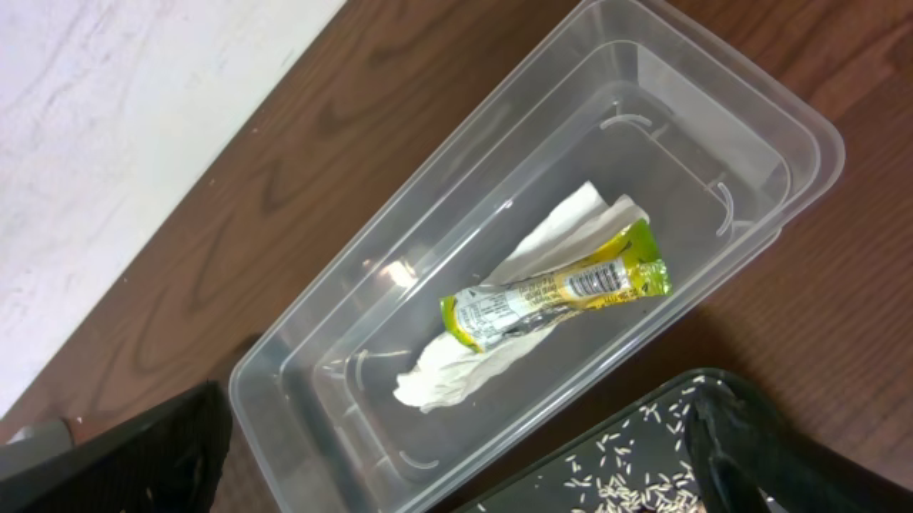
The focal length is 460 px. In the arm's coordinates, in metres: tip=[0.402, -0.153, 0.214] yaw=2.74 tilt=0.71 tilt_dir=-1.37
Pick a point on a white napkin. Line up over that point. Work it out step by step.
White napkin: pixel (451, 371)
Going straight down, the gripper lands at: (604, 355)
Error right in the picture ≈ -0.095 m
Error up in the picture ≈ -0.012 m
Picture right, in the arm's axes = (cos(yaw), sin(yaw)) = (cos(2.74), sin(2.74)) = (-0.920, 0.391)
Picture up, in the arm's axes = (-sin(yaw), cos(yaw)) = (-0.391, -0.920)
Move = error right · picture right + error up · picture up = -0.095 · (-0.920, 0.391) + (-0.012) · (-0.391, -0.920) = (0.092, -0.026) m
New position = tip + move = (0.402, -0.153) + (0.092, -0.026) = (0.494, -0.179) m
Distance to move = √(0.092² + (-0.026)²) = 0.096 m
Lined up before moving (within 0.02 m)? 0.096 ≥ 0.02, so no
